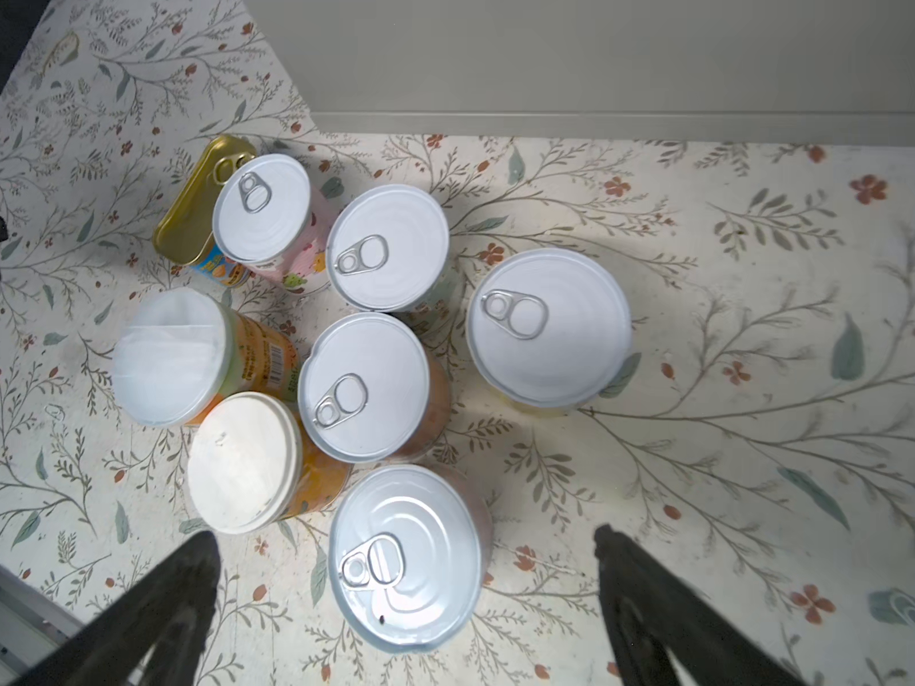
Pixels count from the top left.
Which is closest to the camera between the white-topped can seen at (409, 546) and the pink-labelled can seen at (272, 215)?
white-topped can
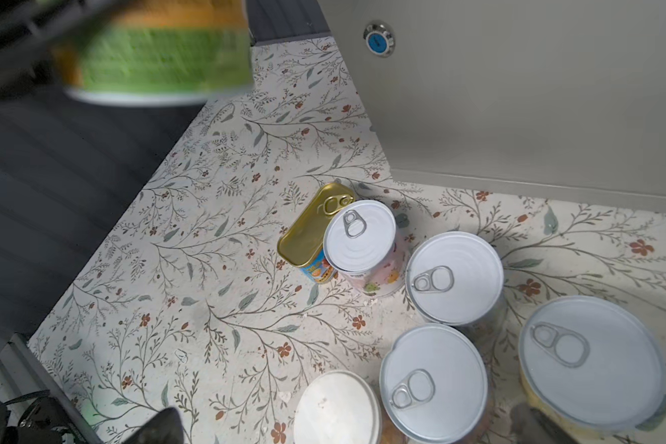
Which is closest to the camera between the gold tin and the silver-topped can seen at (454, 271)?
silver-topped can
